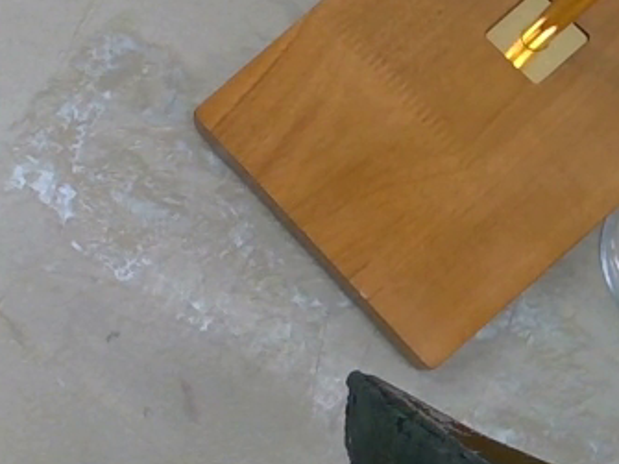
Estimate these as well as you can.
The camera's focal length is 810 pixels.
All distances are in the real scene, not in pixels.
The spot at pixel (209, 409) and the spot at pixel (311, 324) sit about forty-eight millimetres from each other.
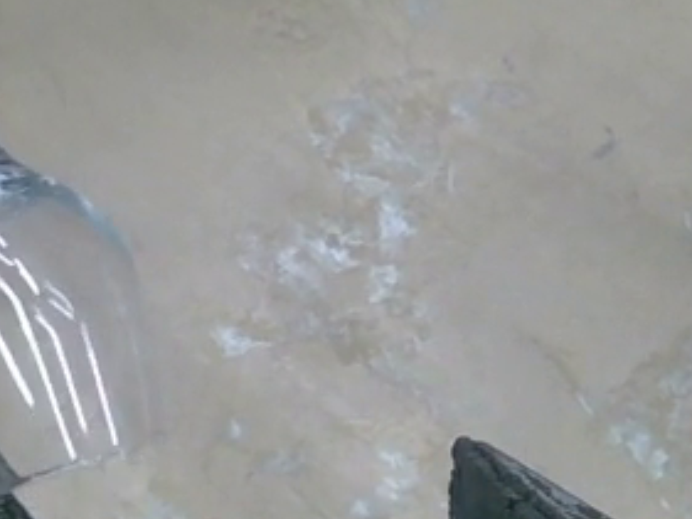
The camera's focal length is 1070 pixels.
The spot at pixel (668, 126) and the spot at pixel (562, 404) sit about one hundred forty-six millimetres from each other.
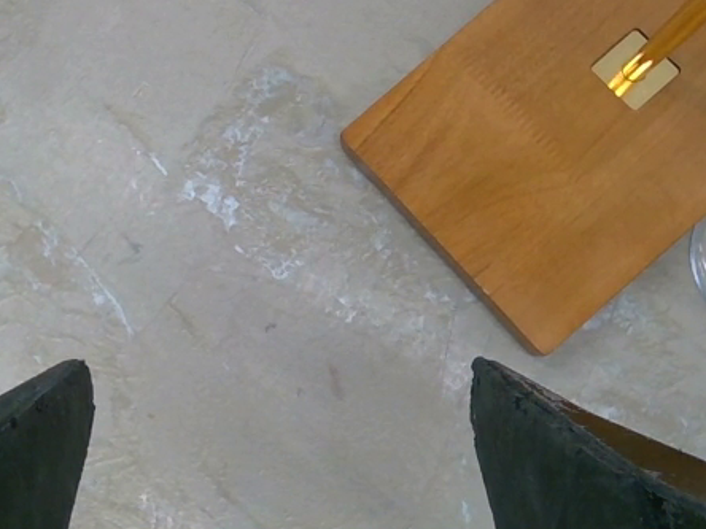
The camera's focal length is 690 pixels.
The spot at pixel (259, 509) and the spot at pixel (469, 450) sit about ninety millimetres from each other.
